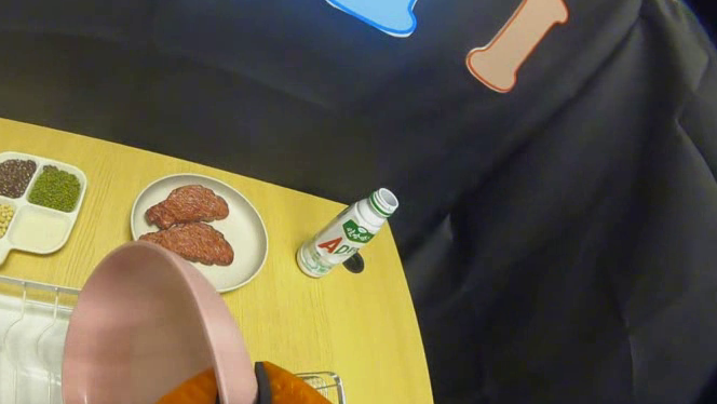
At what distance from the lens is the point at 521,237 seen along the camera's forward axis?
816 mm

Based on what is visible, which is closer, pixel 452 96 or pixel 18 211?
pixel 18 211

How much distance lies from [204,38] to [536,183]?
30.63 inches

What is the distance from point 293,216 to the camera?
25.26 inches

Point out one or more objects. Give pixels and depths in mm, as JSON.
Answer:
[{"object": "small bottle", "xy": [348, 233], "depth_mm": 487}, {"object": "round light-wood table", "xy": [340, 332], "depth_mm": 516}]

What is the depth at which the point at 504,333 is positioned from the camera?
0.768 metres

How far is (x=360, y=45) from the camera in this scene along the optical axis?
49.2cm

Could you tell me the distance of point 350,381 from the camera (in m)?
0.458

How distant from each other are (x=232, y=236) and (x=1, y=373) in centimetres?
39.2

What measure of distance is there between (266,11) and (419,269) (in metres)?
0.841

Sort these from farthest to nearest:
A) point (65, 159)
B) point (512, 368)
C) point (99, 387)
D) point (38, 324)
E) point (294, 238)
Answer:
point (512, 368), point (294, 238), point (65, 159), point (38, 324), point (99, 387)

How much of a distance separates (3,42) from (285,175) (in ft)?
1.946

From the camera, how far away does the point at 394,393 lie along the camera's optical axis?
48.7 centimetres

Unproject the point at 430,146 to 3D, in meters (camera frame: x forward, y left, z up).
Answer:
(0.711, -0.152, 0.129)

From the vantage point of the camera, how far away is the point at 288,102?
546mm

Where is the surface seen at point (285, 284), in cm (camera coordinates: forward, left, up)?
(51.7, 10.7, -14.4)

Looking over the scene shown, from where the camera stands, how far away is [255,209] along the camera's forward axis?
0.540 m

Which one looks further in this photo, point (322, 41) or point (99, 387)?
point (322, 41)
